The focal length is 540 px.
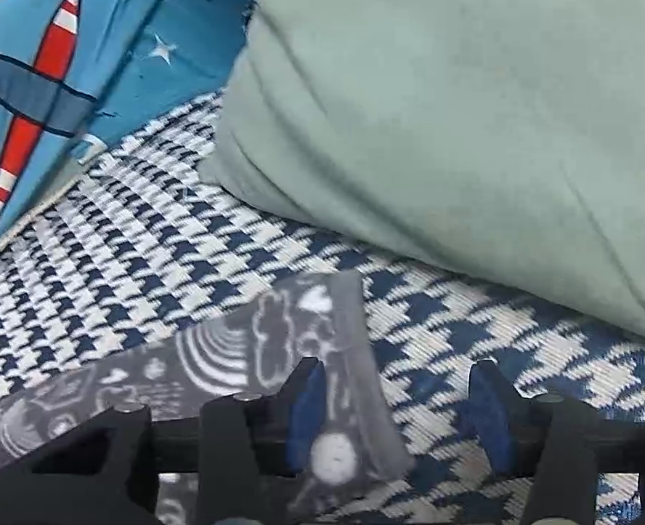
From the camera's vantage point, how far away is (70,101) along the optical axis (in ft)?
1.284

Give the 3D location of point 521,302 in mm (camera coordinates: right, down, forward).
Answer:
(73, 15, 191)

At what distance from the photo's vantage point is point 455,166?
0.182m

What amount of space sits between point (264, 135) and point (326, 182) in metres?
0.045

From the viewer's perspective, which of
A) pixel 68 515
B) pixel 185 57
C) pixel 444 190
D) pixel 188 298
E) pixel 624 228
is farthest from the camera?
pixel 185 57

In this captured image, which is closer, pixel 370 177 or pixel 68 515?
pixel 68 515

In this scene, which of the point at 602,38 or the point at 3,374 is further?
the point at 3,374

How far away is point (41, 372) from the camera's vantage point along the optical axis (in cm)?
25.6

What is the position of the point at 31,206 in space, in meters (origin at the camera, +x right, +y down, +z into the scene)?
(-0.234, -0.042, 0.388)

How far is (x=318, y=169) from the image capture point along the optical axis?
22.2 cm

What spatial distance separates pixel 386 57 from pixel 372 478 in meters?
0.155

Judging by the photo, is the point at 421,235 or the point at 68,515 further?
the point at 421,235

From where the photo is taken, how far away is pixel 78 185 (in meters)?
0.396

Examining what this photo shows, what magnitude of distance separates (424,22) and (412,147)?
0.051 metres

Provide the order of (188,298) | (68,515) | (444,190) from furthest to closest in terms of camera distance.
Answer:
(188,298), (444,190), (68,515)

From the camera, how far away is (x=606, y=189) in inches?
5.90

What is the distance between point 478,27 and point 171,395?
0.183 m

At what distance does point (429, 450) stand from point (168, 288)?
15.4 centimetres

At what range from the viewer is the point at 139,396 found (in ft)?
0.684

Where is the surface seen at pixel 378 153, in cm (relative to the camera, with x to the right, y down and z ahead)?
(2.1, -4.1, 20.1)

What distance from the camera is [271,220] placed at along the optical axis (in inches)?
10.80

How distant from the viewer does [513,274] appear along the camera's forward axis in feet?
0.576

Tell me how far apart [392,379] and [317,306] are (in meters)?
0.039
